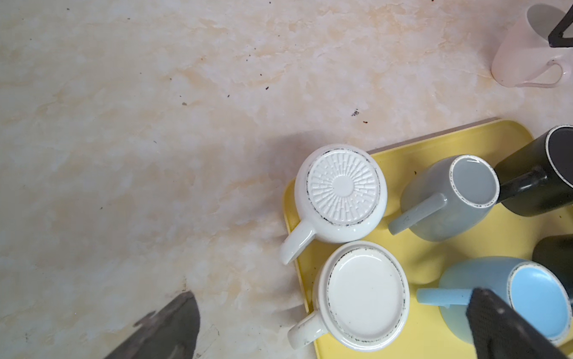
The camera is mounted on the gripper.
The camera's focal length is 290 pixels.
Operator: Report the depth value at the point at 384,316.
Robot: 24.6 cm.
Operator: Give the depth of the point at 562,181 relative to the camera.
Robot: 26.2 cm.
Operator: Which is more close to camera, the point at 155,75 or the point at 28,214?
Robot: The point at 28,214.
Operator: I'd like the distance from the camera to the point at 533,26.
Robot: 36.0 cm.
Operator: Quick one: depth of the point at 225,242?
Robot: 35.1 cm.
